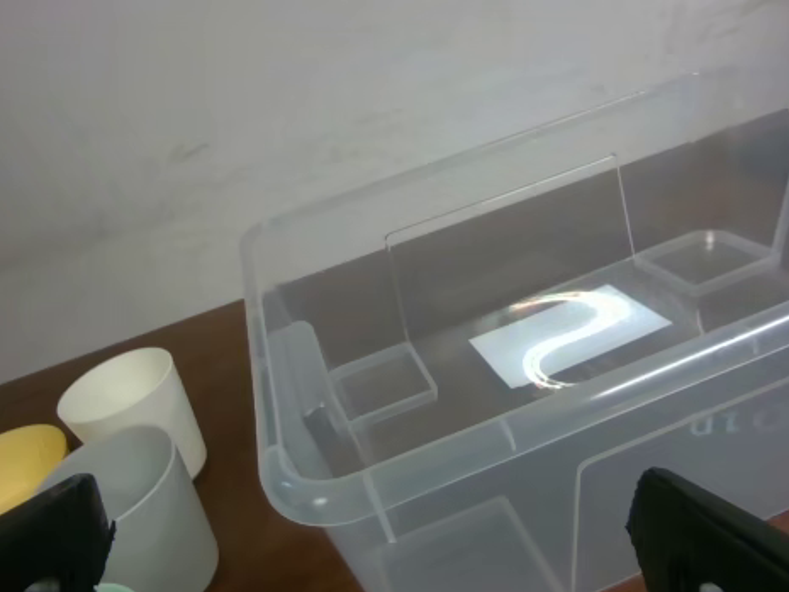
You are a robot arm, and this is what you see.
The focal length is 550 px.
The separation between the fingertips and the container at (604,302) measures 0.374 m.
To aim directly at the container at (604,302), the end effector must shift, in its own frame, down.
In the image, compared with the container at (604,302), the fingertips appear lower.
